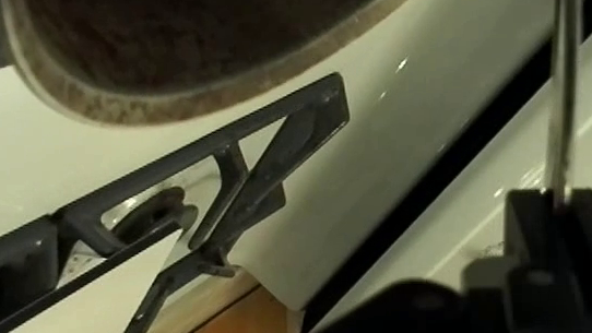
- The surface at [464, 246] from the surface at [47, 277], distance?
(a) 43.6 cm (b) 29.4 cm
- (b) 29.4 cm
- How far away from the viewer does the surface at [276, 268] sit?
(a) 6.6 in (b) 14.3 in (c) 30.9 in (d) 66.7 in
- (c) 30.9 in
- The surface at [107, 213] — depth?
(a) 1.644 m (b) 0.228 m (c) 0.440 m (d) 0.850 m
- (c) 0.440 m
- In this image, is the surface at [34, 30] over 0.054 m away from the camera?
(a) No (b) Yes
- (b) Yes
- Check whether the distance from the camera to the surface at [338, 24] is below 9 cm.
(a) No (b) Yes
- (a) No
